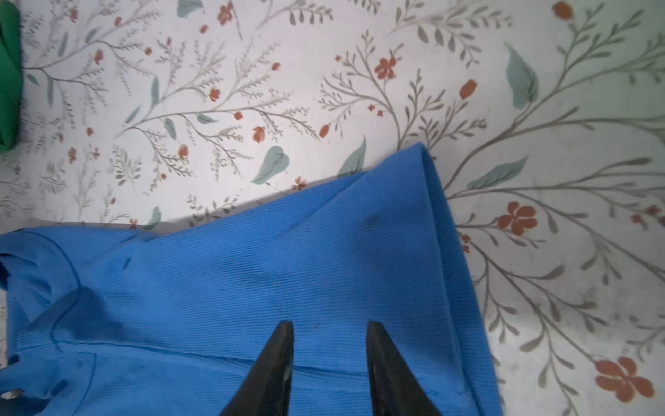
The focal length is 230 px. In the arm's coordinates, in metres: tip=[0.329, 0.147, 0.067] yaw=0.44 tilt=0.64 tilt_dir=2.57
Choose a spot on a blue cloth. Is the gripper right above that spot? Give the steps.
Blue cloth: at (251, 269)
Where the gripper would land: (354, 302)
Offset right in the picture ≈ -0.073 m
Offset up in the picture ≈ 0.012 m
Picture right, in the arm's axes = (cos(yaw), sin(yaw)) = (cos(0.44), sin(0.44)) = (0.905, 0.426)
Picture up, in the arm's axes = (-sin(yaw), cos(yaw)) = (-0.426, 0.905)
Move = offset right · picture right + offset up · picture up = -0.073 · (0.905, 0.426) + 0.012 · (-0.426, 0.905) = (-0.071, -0.020) m
New position = tip + move = (0.329, 0.147) + (-0.071, -0.020) = (0.258, 0.127) m
Length of the move = √((-0.071)² + (-0.020)²) = 0.074 m
Lined up (within 0.02 m)? 0.074 ≥ 0.02, so no
